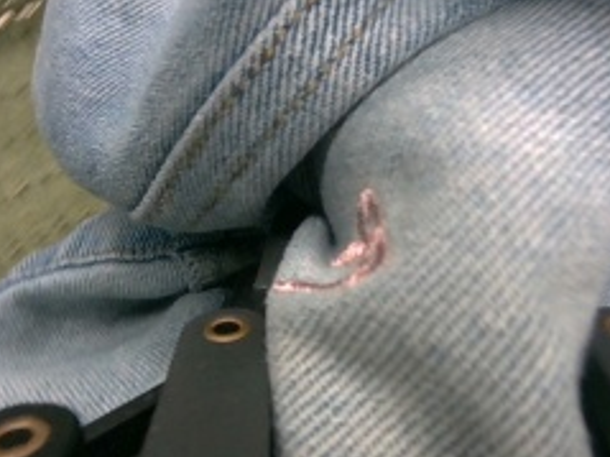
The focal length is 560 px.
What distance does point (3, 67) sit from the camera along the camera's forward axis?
0.896 feet

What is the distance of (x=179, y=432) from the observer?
0.205 feet

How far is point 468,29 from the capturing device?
0.069 m

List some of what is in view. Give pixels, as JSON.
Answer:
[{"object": "blue denim garment", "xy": [468, 213]}]

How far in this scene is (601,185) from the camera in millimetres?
64

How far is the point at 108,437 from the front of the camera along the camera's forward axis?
0.240 feet

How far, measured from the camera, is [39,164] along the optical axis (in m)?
0.254

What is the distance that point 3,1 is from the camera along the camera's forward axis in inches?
10.97

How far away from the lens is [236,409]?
65mm
